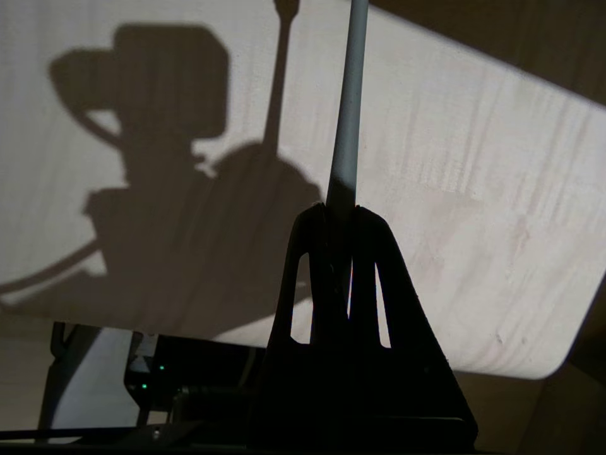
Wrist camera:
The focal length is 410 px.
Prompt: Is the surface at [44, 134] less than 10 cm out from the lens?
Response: No.

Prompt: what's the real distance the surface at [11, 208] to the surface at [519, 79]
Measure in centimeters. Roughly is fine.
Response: Approx. 27 cm.

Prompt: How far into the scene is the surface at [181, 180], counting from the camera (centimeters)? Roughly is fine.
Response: Approx. 20 cm.

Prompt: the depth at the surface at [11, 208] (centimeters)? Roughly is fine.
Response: Approx. 19 cm.

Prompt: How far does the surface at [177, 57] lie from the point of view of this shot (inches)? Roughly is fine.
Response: Approx. 7 in.

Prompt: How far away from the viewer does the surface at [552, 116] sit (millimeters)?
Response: Approx. 250 mm.

